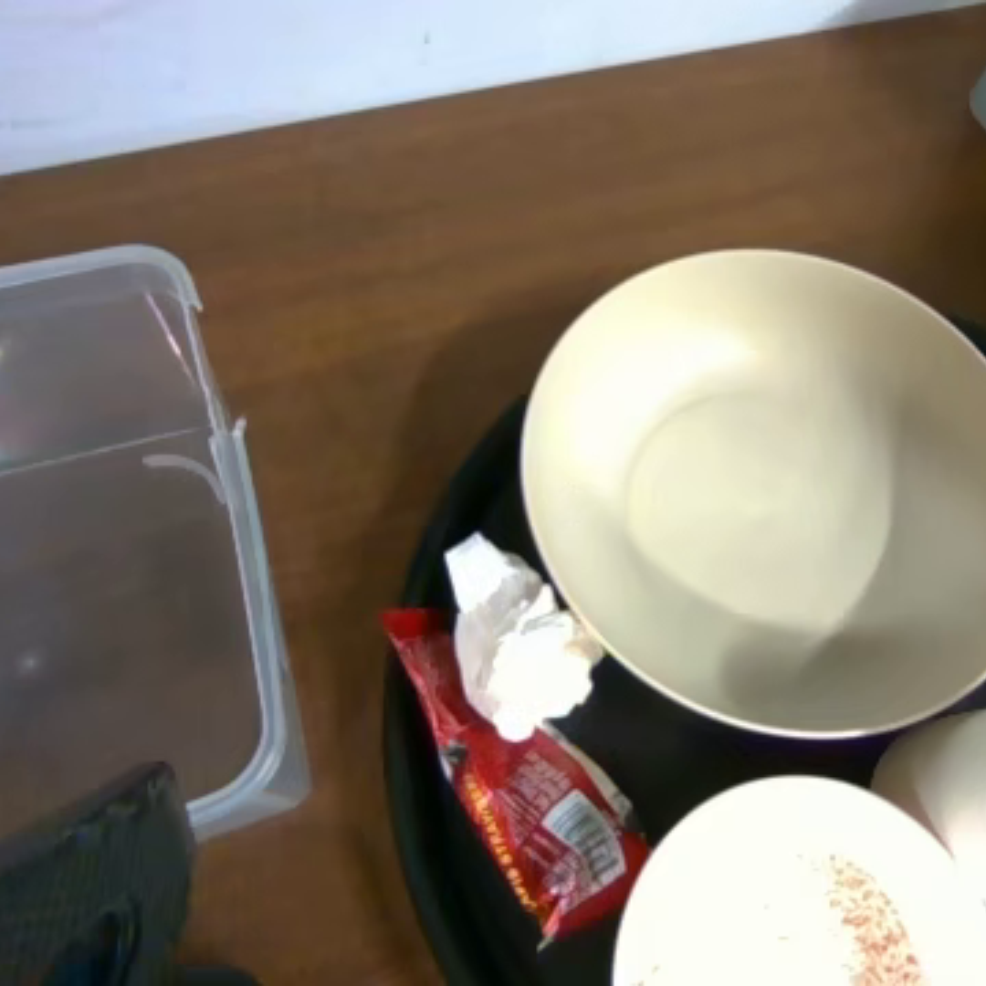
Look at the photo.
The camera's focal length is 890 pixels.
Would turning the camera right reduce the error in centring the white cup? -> yes
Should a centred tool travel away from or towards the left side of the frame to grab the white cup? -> away from
